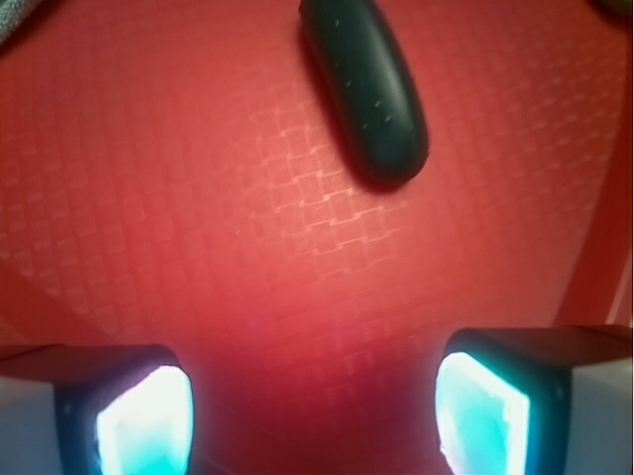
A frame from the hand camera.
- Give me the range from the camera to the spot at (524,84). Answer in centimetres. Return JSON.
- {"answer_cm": 12.7}
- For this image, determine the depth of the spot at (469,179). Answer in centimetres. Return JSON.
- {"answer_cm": 12.1}
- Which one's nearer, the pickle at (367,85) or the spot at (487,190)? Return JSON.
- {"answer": "pickle at (367,85)"}
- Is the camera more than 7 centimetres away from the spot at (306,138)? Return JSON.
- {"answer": true}
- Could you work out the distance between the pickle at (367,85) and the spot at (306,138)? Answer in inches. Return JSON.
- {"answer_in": 1.1}
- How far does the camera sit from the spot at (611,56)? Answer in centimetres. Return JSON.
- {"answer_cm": 13.2}
